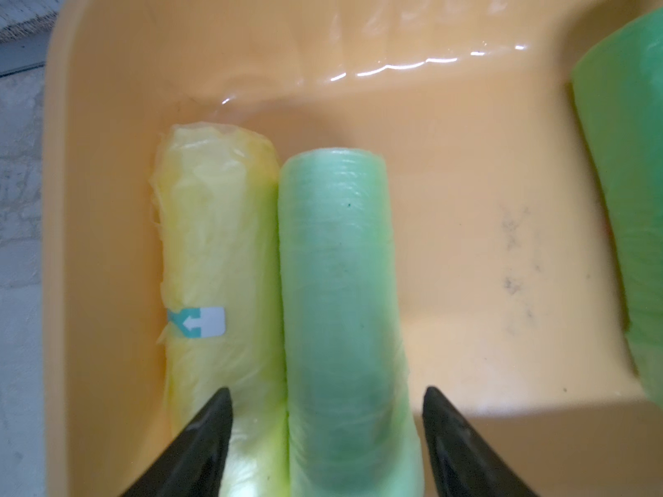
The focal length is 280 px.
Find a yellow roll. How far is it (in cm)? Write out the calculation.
Position in the image: (216, 174)
Edge pixels: (168, 312), (280, 309)
Apparent span = √((280 - 168)² + (312 - 309)²) = 112 px
Actual span ≈ 4.1 cm
Distance from the camera = focal length × actual span / apparent span = 280 × 4.1 / 112 = 10.2 cm
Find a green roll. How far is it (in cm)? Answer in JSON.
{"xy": [655, 80], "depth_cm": 10.1}
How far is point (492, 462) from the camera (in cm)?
6.3
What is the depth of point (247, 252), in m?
0.103
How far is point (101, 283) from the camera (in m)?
0.095
